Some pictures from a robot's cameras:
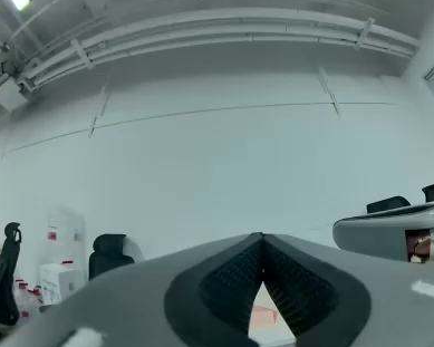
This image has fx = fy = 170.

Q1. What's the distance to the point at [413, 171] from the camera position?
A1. about 90.7 cm

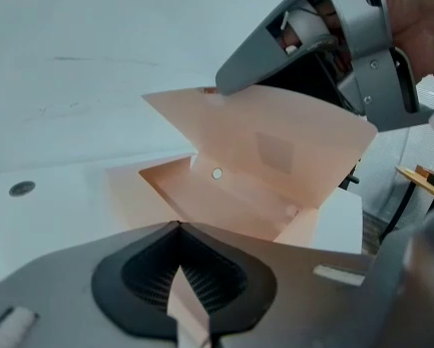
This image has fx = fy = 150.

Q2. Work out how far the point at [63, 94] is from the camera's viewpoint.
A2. about 23.0 cm

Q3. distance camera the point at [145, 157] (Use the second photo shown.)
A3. about 46.9 cm

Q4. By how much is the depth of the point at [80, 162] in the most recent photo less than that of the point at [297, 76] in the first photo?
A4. 109.0 cm

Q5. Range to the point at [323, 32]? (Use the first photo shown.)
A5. about 105.3 cm

